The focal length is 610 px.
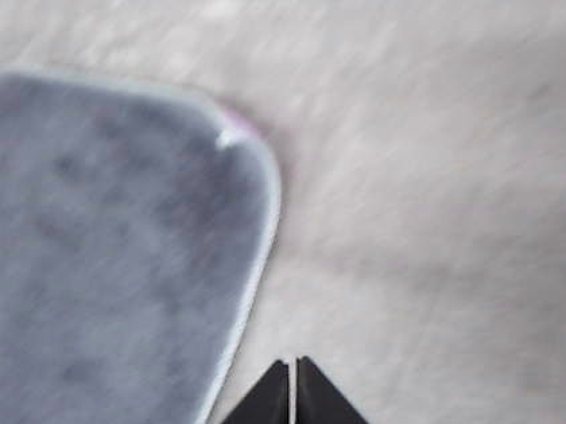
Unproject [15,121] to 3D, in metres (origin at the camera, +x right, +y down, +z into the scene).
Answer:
(-0.162, -0.054, 0.375)

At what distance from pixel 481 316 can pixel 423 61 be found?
0.114 m

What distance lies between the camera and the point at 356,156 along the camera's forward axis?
0.883 feet

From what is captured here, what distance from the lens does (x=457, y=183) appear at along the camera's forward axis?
0.246 m

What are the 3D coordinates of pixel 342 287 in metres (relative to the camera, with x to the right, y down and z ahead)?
(0.025, 0.032, 0.253)

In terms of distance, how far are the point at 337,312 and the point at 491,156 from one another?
3.47 inches

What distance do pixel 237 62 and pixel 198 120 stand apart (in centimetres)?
3.6

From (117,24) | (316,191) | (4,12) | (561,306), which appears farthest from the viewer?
(4,12)

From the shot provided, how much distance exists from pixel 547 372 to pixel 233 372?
126 millimetres

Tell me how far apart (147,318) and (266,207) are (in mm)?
78

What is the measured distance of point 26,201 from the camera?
0.351 metres

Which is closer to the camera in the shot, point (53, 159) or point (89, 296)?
point (89, 296)

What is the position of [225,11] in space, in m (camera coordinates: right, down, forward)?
(-0.030, -0.106, 0.329)

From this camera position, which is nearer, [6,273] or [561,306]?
[561,306]

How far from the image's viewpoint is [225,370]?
0.264 m

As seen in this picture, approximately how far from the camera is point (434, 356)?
22.9cm

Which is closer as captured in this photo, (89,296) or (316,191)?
(316,191)

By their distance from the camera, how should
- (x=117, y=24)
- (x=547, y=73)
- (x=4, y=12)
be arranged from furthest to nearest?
(x=4, y=12) → (x=117, y=24) → (x=547, y=73)

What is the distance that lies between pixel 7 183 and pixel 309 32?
7.78 inches

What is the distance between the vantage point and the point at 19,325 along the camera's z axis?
0.324m

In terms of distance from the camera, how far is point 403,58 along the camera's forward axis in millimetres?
274

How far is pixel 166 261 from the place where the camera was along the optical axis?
11.65 inches

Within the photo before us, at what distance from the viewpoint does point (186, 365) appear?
10.78 inches
